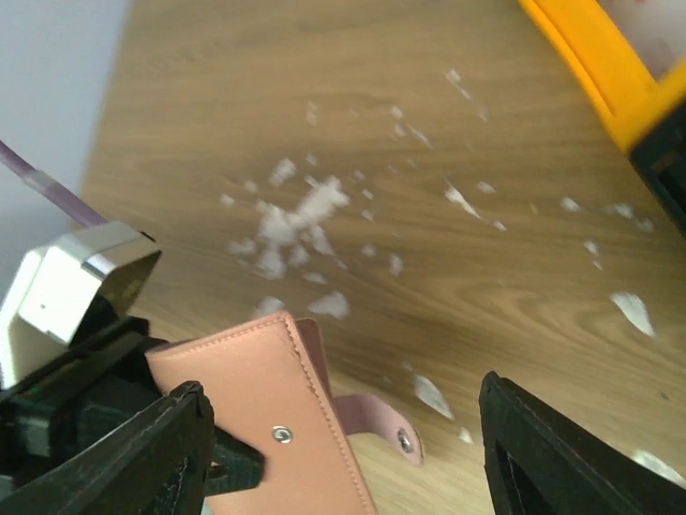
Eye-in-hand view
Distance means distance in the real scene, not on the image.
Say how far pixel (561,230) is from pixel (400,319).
11.0 centimeters
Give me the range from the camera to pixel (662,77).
21.0 centimeters
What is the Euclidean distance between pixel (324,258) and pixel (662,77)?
22.8 centimeters
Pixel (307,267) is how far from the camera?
33.0 centimeters
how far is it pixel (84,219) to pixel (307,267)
17.0 centimeters
